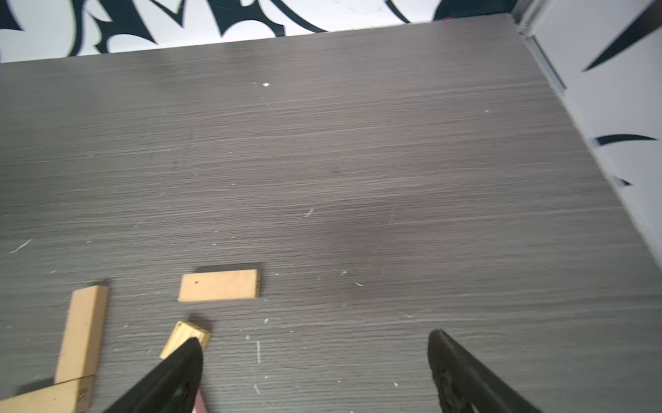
What's the depth to pixel [272, 31]? (Unit: meters) Tell me briefly.
Estimated at 0.427 m.
Work out how far pixel [221, 236] is from the camera's viewpoint. (Unit: meters) Tell me briefly.
Roughly 0.259 m.
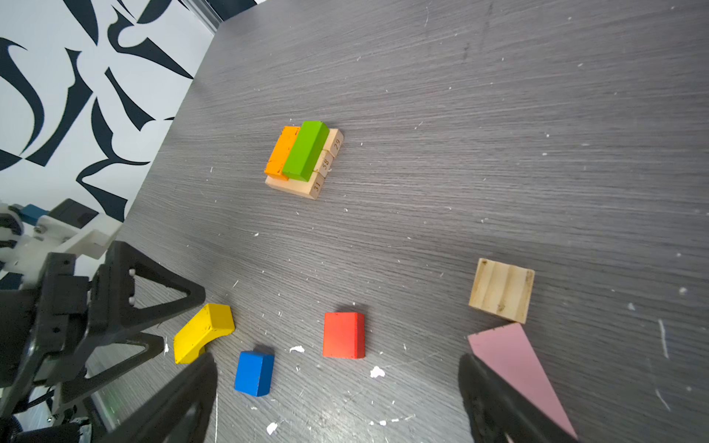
What's the depth to pixel [497, 261]? (Unit: meters) Tell me briefly.
Estimated at 0.164 m.
Work out how far pixel [84, 220] is from the camera's viewpoint. (Unit: meters) Tell me briefly.
Roughly 0.217 m.
